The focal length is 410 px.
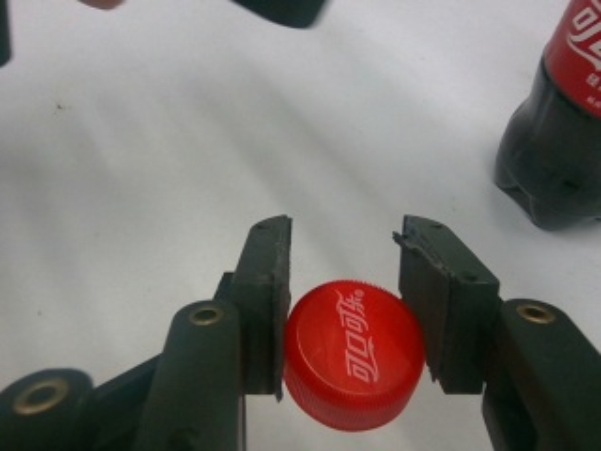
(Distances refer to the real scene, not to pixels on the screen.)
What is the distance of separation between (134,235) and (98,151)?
0.062m

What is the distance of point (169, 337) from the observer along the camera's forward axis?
0.211 ft

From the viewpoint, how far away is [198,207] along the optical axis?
0.200 m

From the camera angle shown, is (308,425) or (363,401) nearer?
(363,401)

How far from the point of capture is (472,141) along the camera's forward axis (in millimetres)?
207

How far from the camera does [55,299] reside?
0.180 m

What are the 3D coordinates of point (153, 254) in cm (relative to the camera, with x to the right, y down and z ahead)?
(-6.7, 1.3, 18.9)

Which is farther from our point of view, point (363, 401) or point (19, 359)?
point (19, 359)

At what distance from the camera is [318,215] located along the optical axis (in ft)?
0.633

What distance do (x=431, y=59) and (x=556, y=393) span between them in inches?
9.04

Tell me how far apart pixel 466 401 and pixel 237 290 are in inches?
4.52

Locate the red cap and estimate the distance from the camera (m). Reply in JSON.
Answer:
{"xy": [354, 354], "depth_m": 0.078}

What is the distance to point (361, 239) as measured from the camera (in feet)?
0.605

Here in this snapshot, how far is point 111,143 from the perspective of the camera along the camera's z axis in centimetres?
22.6

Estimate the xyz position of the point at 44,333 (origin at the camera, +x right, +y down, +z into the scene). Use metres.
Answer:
(-0.107, 0.045, 0.173)

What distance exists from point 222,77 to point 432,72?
12.5 centimetres

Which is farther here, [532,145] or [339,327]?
[532,145]

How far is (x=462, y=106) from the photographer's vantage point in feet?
0.721
